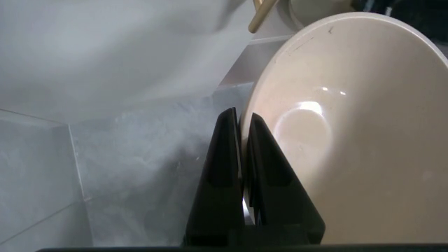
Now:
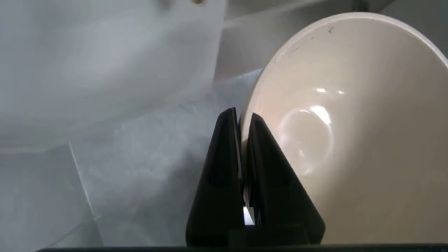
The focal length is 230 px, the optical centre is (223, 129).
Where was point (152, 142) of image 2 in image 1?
[149, 134]
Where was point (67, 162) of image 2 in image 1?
[66, 143]
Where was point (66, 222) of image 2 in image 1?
[61, 198]
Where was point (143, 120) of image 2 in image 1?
[144, 112]
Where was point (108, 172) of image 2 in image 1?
[103, 157]
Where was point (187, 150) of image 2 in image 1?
[181, 145]
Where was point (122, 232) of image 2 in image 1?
[109, 215]
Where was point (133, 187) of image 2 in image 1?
[125, 174]
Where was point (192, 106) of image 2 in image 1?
[189, 106]
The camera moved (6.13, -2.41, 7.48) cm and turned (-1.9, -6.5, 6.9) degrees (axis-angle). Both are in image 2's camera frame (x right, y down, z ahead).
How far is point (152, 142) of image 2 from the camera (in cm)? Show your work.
Same point in image 1: (149, 134)
Lens distortion: small
Corrected for the turn = (149, 134) rotated by (1.9, 6.5, -6.9) degrees = (178, 133)
Disparity in x = 178 − 152 = 26 px
Pixels from centre = 178 − 223 = -45 px
Depth = (focal length × move right − pixels from centre × move ahead) / disparity = (230 × 6.13 − (-45) × 7.48) / 26 = (1409.9 − (-336.6)) / 26 = 1746.5 / 26 = 67.2 cm
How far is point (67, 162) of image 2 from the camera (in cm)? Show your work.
Same point in image 1: (66, 143)
Lens distortion: small
Corrected for the turn = (66, 143) rotated by (1.9, 6.5, -6.9) degrees = (104, 151)
Disparity in x = 104 − 67 = 37 px
Pixels from centre = 104 − 223 = -119 px
Depth = (focal length × move right − pixels from centre × move ahead) / disparity = (230 × 6.13 − (-119) × 7.48) / 37 = (1409.9 − (-890.12)) / 37 = 2300.02 / 37 = 62.2 cm
